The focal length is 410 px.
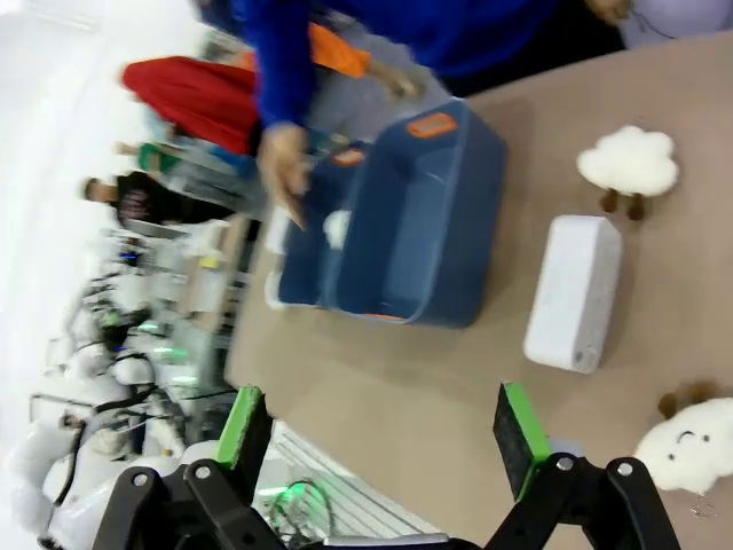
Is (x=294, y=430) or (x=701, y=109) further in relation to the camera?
(x=294, y=430)

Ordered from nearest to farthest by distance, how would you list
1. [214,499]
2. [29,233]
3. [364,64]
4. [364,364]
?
[214,499] < [364,364] < [364,64] < [29,233]

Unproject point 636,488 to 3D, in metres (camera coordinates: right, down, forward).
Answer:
(0.064, 0.049, 0.075)

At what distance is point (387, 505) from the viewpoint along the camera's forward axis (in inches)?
27.20

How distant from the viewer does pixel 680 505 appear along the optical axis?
233 millimetres

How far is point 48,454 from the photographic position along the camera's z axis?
657mm

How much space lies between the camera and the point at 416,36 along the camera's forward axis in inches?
23.39

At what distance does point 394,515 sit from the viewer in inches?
26.40

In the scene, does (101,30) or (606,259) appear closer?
(606,259)

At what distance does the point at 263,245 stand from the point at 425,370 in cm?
71.1

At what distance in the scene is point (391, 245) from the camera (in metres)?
0.619

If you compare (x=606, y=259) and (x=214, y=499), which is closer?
(x=214, y=499)

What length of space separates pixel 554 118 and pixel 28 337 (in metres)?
5.279

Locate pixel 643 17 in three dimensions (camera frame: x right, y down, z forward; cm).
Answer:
(107.1, -103.2, 111.3)

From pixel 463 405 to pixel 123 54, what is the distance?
5.144 m

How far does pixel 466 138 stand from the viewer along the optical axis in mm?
435

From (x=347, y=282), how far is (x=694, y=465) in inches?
18.62

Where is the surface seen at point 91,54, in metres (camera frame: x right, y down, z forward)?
(-3.308, -2.734, 3.629)

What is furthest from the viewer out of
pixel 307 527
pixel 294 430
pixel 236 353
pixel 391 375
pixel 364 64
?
pixel 364 64

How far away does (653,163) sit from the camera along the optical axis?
0.303 meters

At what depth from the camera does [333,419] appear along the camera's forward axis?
63.9 cm

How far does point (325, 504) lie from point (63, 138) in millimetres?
5285

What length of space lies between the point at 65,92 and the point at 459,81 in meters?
5.216
